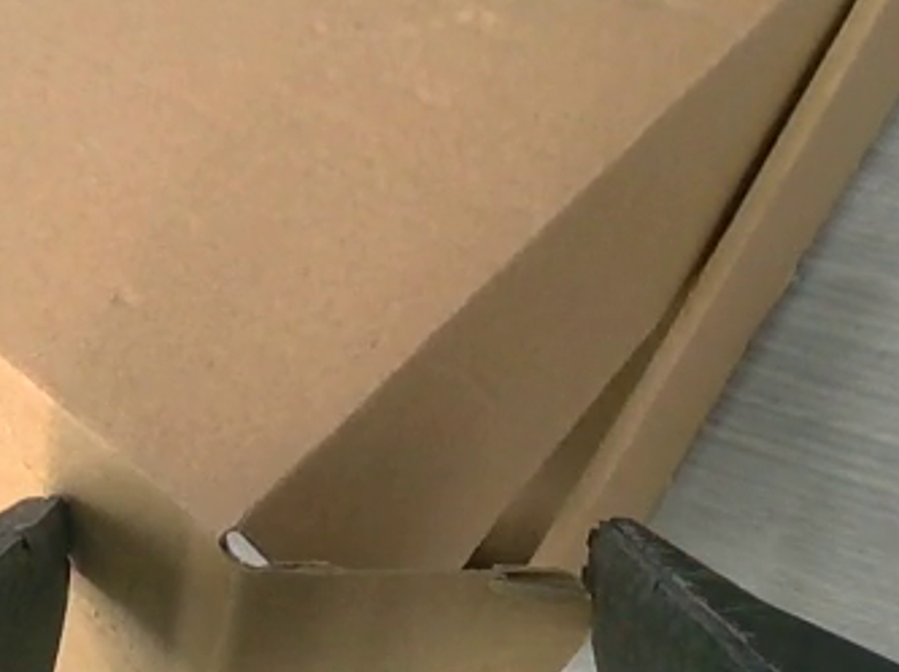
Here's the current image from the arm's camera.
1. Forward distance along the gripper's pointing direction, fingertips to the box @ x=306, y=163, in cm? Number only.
5.2
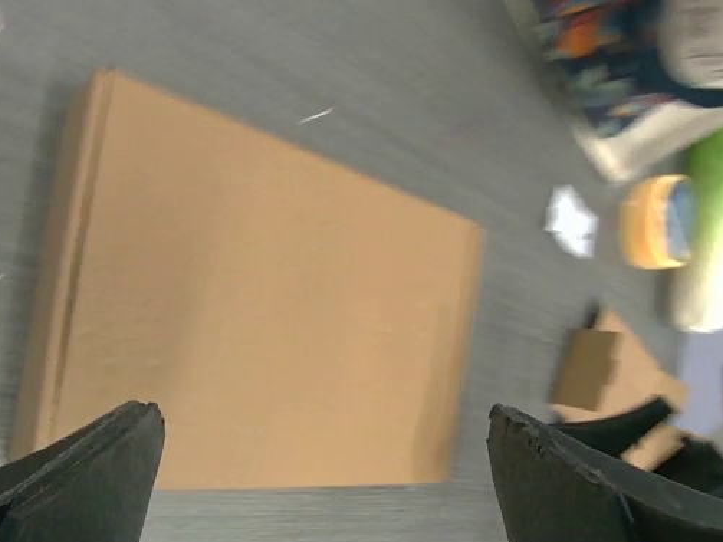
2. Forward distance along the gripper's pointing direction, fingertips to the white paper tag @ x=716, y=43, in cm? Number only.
32.3
